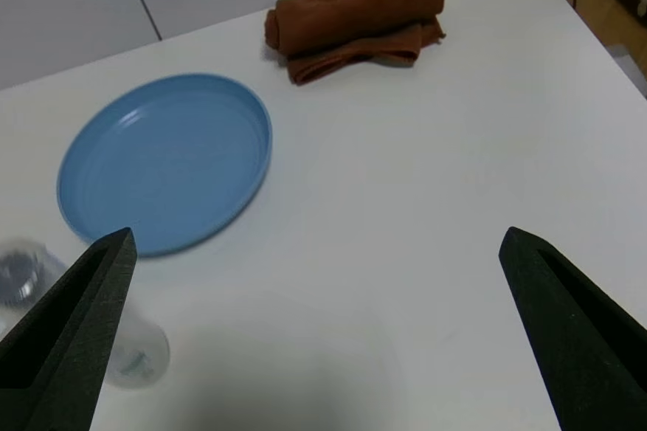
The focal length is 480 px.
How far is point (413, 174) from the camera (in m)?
0.39
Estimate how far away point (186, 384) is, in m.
0.34
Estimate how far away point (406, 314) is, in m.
0.33
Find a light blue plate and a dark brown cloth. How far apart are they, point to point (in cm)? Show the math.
Light blue plate: pixel (164, 165), depth ~ 44.6 cm
Dark brown cloth: pixel (332, 30), depth ~ 43.2 cm
Gap in the image plane ~ 19.5 cm
Depth gap = 44.6 - 43.2 = 1.4 cm
Straight-line distance = sqrt(gap in the image plane**2 + depth gap**2) = sqrt(19.5**2 + 1.4**2) = 19.6 cm
